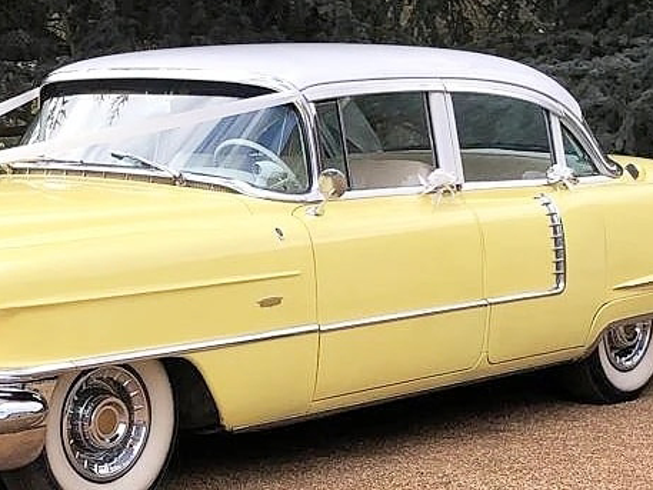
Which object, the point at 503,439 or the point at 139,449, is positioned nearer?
the point at 139,449

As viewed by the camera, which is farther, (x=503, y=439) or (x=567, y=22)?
(x=567, y=22)

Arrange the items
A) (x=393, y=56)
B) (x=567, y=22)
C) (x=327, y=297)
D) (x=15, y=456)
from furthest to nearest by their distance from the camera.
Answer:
(x=567, y=22) > (x=393, y=56) > (x=327, y=297) > (x=15, y=456)

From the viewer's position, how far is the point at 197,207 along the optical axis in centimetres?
551

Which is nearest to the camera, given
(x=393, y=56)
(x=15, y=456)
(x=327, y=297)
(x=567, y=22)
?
(x=15, y=456)

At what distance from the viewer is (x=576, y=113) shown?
7.41 m

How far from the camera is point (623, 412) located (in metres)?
7.24

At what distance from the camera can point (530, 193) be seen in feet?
22.4

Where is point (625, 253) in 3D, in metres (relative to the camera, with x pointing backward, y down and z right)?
(-7.14, 0.04, 1.42)

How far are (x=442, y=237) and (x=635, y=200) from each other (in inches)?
58.3

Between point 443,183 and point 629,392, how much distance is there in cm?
182

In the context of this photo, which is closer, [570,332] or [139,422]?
[139,422]

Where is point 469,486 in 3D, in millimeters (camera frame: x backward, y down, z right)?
(-5724, 921, 543)

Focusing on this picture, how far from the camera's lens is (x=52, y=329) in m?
4.80

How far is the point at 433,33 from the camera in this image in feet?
39.3

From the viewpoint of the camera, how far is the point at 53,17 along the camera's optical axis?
12.0 m

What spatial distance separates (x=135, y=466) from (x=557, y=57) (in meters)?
6.75

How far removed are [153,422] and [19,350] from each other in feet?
2.42

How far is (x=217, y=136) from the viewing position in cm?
593

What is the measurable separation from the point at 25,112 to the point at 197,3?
160 cm

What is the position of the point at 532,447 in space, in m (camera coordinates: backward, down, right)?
(-6.40, 0.86, 0.87)

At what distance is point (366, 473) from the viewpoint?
19.4 ft

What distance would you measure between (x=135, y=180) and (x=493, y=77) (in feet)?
6.41
